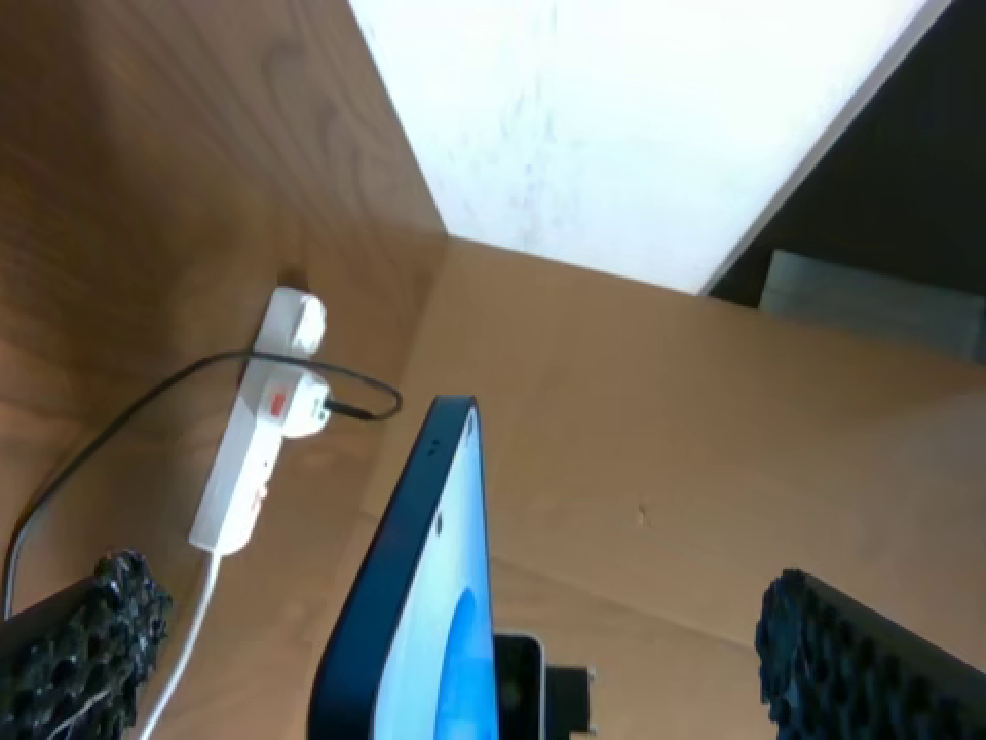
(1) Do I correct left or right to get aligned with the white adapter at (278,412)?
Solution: Left.
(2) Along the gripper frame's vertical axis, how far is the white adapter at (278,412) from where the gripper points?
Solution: 6.5 inches down.
